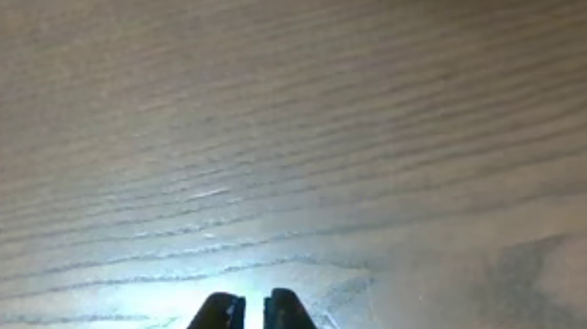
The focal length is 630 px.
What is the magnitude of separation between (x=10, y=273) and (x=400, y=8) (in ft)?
0.656

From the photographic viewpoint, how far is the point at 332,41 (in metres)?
0.258

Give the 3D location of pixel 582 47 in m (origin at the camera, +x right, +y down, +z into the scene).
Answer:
(0.115, -0.047, 0.258)

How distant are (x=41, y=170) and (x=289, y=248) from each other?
0.110 metres

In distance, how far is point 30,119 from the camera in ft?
0.858

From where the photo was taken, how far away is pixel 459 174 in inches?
10.43

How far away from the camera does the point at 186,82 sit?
0.260m

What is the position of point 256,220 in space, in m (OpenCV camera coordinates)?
(-0.016, 0.023, 0.267)

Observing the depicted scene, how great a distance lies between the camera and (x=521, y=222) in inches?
10.53

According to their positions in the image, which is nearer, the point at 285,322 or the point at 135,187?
the point at 285,322

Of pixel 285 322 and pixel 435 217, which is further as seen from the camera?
pixel 435 217

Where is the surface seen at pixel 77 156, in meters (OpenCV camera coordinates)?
(-0.092, -0.003, 0.264)

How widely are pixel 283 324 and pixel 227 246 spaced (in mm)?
187

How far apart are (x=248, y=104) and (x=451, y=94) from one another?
0.271 ft

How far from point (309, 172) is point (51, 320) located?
5.06 inches

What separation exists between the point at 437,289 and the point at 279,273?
0.214 ft

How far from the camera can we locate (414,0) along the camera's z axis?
0.839ft

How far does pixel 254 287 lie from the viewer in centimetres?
27.1

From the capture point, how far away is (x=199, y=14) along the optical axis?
0.840 ft

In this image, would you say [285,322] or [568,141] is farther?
[568,141]

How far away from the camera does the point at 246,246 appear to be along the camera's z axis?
0.881ft
